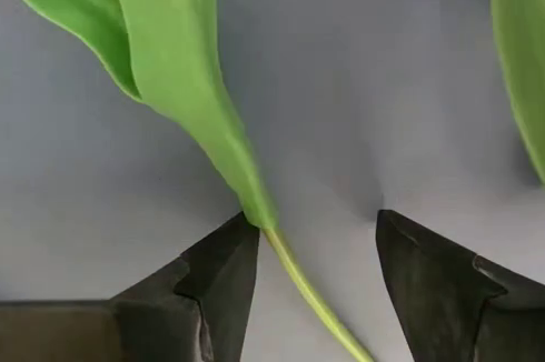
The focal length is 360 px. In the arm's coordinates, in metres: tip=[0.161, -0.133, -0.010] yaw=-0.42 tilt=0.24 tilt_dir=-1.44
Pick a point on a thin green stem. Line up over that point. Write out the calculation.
Thin green stem: pixel (301, 284)
Going straight down, the gripper lands at: (311, 214)
Error right in the picture ≈ -0.004 m
Error up in the picture ≈ -0.029 m
Picture right, in the arm's axes = (cos(yaw), sin(yaw)) = (cos(-0.42), sin(-0.42)) = (0.913, -0.408)
Picture up, in the arm's axes = (-sin(yaw), cos(yaw)) = (0.408, 0.913)
Move = error right · picture right + error up · picture up = -0.004 · (0.913, -0.408) + (-0.029) · (0.408, 0.913) = (-0.015, -0.025) m
New position = tip + move = (0.161, -0.133) + (-0.015, -0.025) = (0.146, -0.158) m
Length of the move = √((-0.015)² + (-0.025)²) = 0.029 m
Lined up before the move (within 0.02 m)? 0.029 ≥ 0.02, so no
